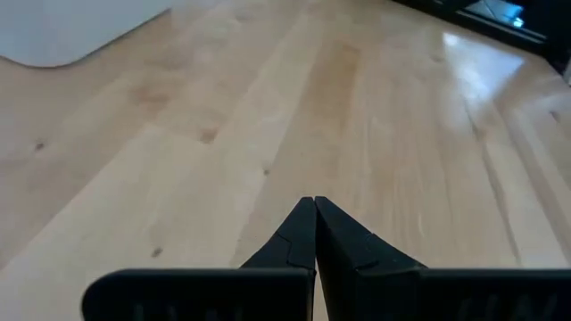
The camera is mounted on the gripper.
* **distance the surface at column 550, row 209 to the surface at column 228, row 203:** 0.28m
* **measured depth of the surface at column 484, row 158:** 0.28m
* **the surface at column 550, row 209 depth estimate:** 0.25m
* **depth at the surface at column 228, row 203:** 0.18m
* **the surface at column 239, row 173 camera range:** 0.19m
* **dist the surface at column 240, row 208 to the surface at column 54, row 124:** 0.13m
